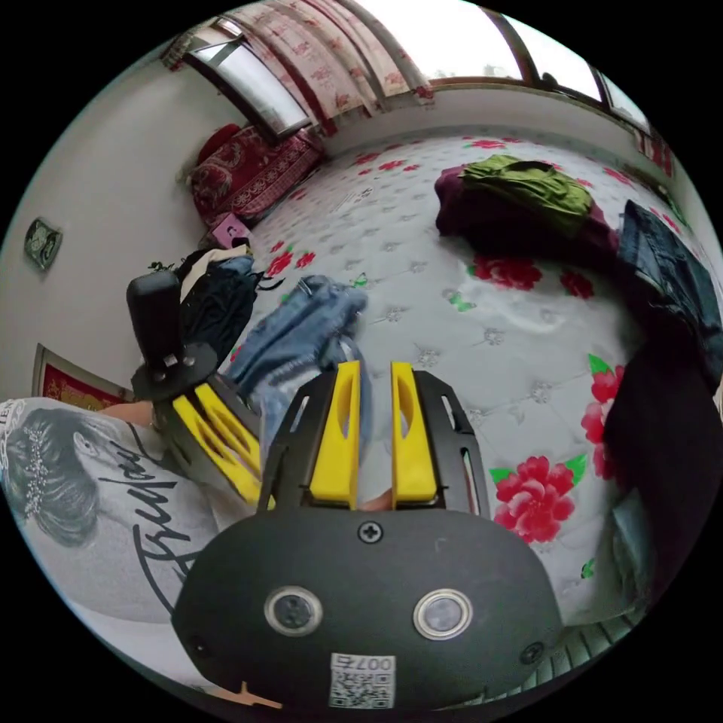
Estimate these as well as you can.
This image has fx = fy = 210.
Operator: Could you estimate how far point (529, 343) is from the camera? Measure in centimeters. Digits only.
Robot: 26.3
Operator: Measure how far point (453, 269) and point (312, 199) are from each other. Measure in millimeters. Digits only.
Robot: 969
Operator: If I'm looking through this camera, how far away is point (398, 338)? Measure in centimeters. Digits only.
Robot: 35.7
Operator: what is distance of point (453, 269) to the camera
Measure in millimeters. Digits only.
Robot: 366
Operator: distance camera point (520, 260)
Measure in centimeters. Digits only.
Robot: 31.3
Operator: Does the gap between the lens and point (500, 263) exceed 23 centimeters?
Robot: yes
